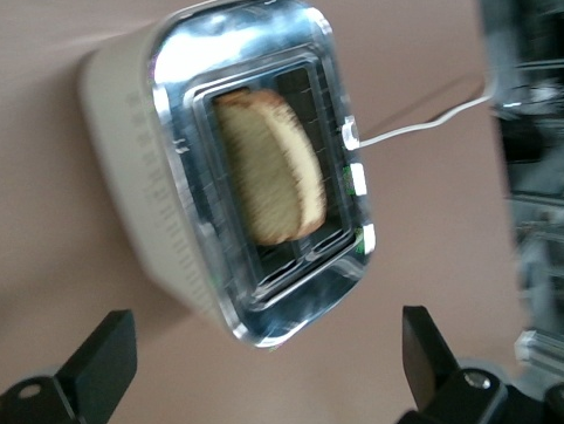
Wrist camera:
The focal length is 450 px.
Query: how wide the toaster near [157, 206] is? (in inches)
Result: Approx. 9.1 in.
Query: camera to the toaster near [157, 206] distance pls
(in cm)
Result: Approx. 32.8 cm.
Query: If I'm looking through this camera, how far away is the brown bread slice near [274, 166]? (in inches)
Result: Approx. 11.5 in.
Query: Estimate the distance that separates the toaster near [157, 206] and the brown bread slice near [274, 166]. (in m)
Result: Approx. 0.099 m.
